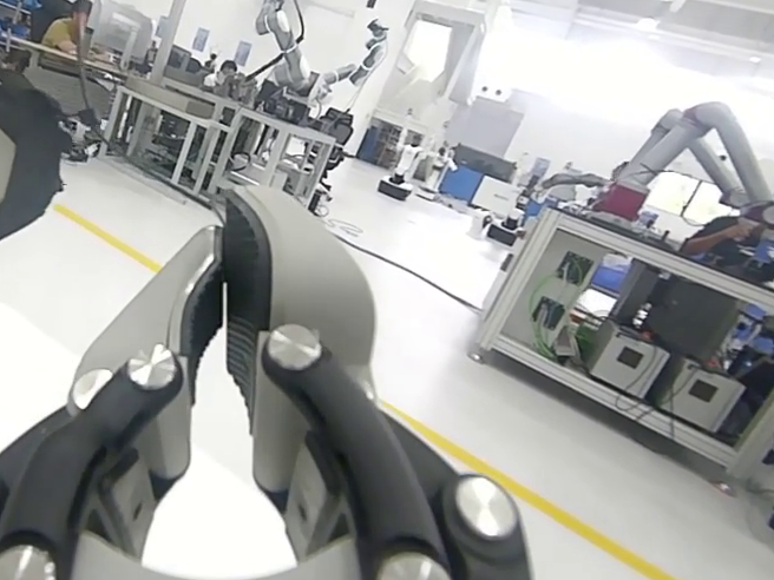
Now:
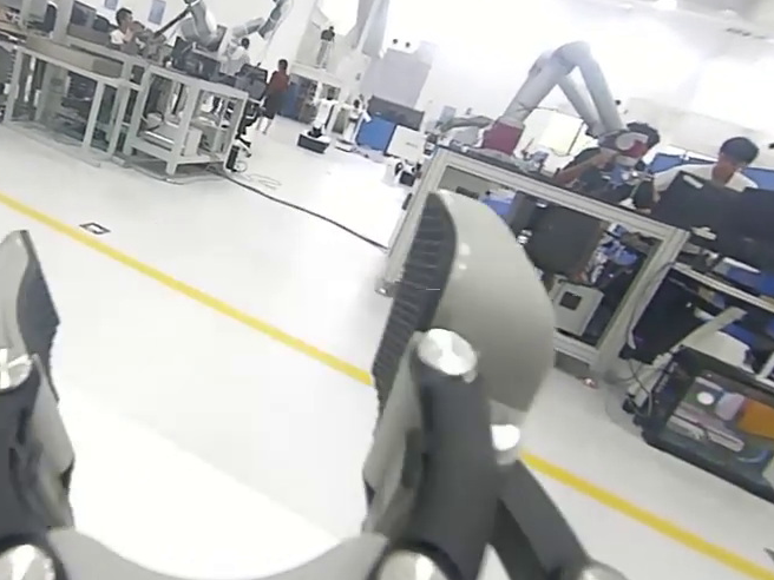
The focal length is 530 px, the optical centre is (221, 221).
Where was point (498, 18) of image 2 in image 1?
[605, 68]
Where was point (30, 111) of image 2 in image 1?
[122, 146]
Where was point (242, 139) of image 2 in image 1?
[324, 183]
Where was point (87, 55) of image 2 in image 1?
[182, 97]
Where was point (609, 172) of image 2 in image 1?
[751, 247]
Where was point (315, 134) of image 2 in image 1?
[397, 181]
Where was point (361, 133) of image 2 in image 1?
[445, 182]
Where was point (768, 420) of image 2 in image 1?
out of view
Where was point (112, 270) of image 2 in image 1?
hidden
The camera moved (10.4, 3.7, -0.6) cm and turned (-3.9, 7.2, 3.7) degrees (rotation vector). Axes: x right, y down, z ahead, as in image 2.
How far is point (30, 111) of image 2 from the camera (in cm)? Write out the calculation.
In image 1: (122, 146)
Lens distortion: small
Without the rotation = (122, 146) rotated by (3.9, -7.2, -3.7) degrees = (43, 115)
Shift in x = 43 - 30 = 13 px
Pixels from centre = 43 - 221 = -178 px
Depth = (focal length * move right - pixels from centre * move ahead) / shift = (530 * 10.4 - (-178) * (-0.6)) / 13 = (5512 - 106.8) / 13 = 5405.2 / 13 = 415.8 cm
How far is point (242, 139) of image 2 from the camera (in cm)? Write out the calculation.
In image 1: (324, 183)
Lens distortion: small
Without the rotation = (324, 183) rotated by (3.9, -7.2, -3.7) degrees = (253, 143)
Shift in x = 253 - 242 = 11 px
Pixels from centre = 253 - 221 = 32 px
Depth = (focal length * move right - pixels from centre * move ahead) / shift = (530 * 10.4 - 32 * (-0.6)) / 11 = (5512 - (-19.2)) / 11 = 5531.2 / 11 = 502.8 cm
